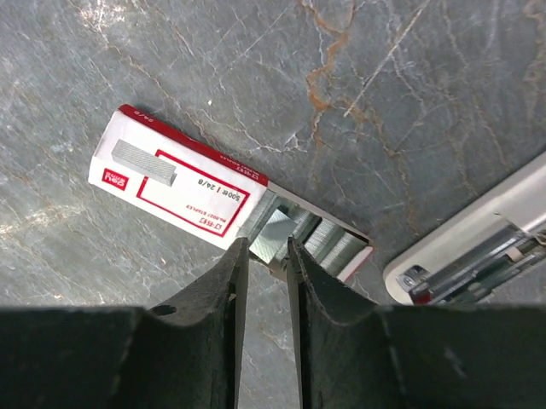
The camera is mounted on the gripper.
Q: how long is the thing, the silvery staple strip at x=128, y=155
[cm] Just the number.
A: 2.6
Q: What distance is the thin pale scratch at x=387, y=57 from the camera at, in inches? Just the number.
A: 5.1
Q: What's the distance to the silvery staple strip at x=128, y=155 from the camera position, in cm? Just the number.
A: 13.4
